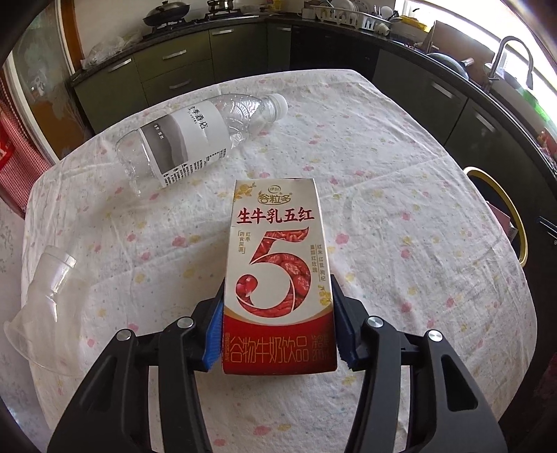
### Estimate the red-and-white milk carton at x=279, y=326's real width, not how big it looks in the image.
My estimate is 0.049 m.

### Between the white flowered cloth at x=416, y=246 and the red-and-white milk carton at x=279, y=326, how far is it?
Close to 0.135 m.

